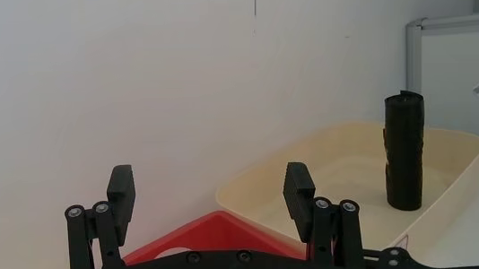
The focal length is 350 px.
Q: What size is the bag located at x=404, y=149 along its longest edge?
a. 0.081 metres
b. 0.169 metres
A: b
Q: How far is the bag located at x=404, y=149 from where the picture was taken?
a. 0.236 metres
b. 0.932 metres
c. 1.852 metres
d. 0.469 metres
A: d
